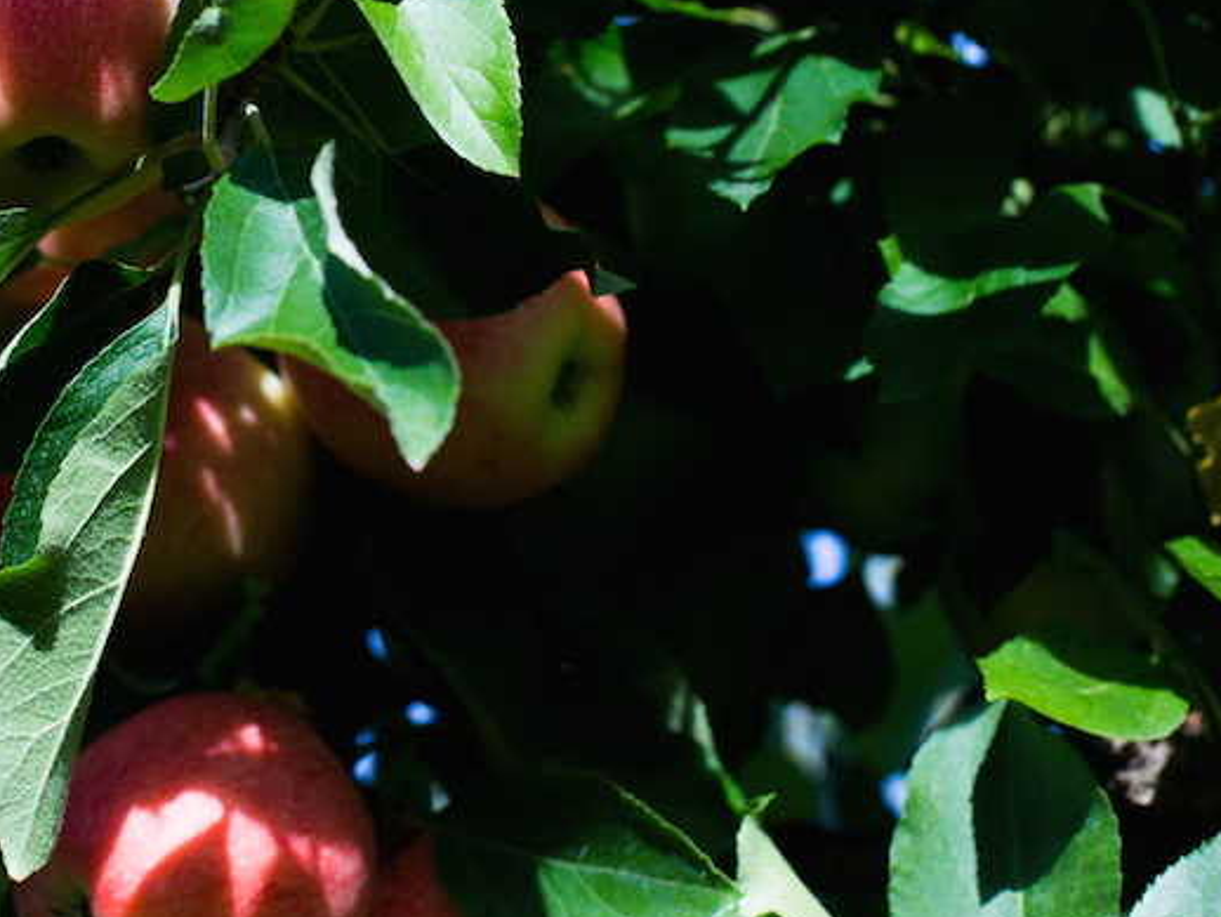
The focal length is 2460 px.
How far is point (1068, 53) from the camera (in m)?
0.652
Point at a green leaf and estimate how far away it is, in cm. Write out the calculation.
Position in the image: (60, 590)
Opposite edges: (5, 868), (170, 298)
Span in pixels = √((170 − 5)² + (868 − 298)²) = 593 px
Real span ≈ 11.4 cm
Distance = focal length × real span ÷ span in pixels = 2460 × 11.4 ÷ 593 = 47.3 cm
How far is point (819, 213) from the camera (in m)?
0.657
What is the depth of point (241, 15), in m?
0.442
